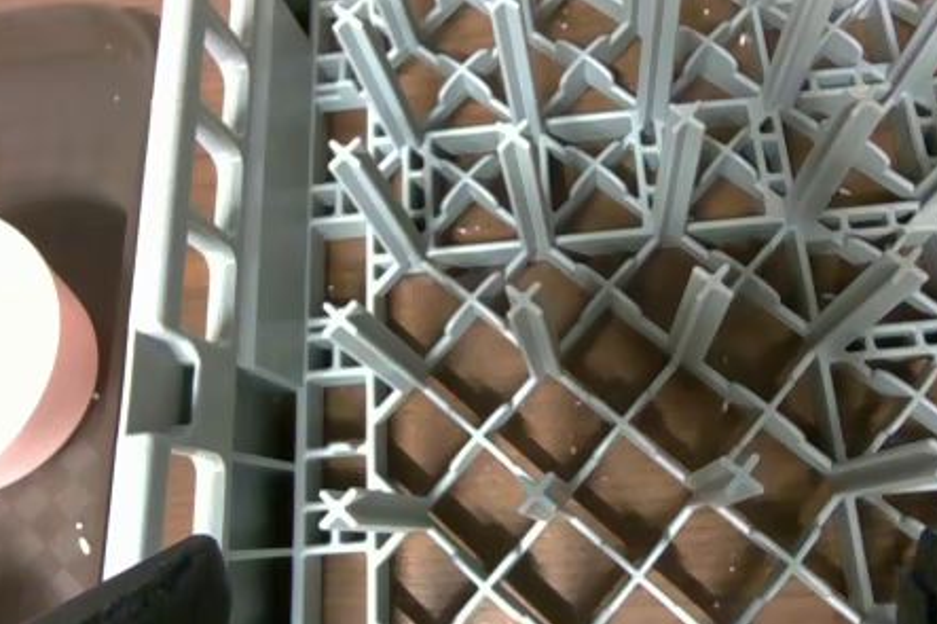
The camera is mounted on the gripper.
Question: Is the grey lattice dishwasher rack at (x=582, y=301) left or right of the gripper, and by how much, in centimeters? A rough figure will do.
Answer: Right 1 centimeter

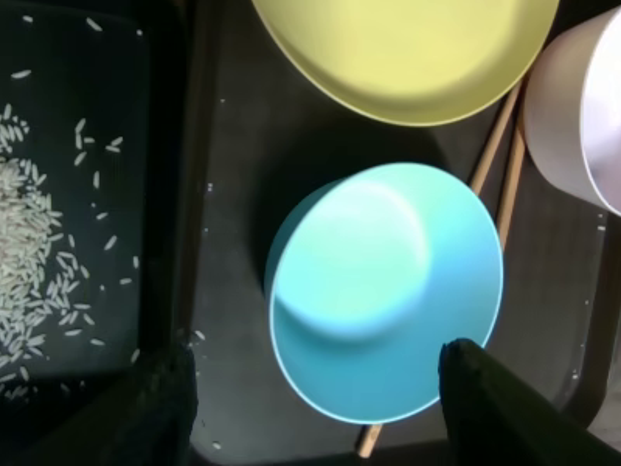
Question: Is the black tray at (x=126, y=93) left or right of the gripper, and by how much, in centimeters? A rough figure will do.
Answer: Left 8 centimeters

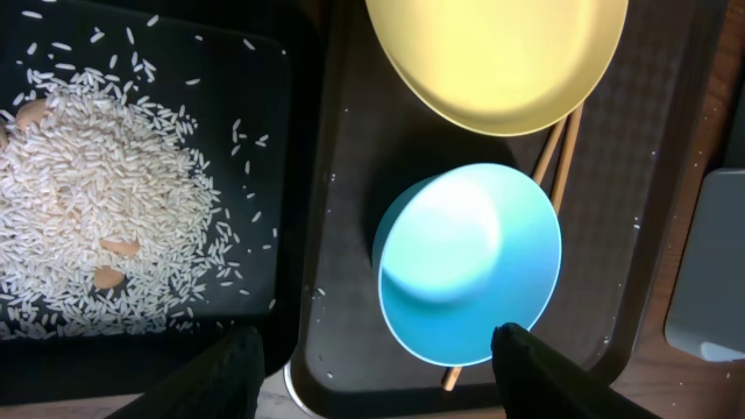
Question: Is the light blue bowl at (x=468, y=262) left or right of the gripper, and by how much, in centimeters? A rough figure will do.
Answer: Right 7 centimeters

